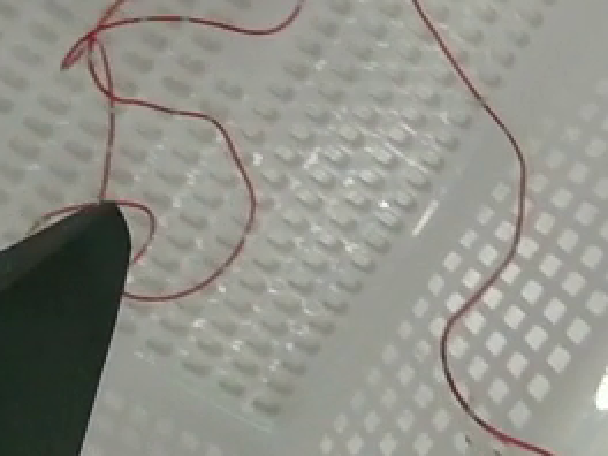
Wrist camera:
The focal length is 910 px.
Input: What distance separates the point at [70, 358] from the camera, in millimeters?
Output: Around 132 millimeters.
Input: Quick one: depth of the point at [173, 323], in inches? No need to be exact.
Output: Around 14 inches.
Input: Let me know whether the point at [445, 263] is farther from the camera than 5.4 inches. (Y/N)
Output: Y.
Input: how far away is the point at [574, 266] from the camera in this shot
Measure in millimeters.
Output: Around 282 millimeters.
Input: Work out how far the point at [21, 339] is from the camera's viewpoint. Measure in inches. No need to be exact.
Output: Around 5 inches.
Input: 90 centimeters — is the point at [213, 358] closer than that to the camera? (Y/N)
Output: Y.
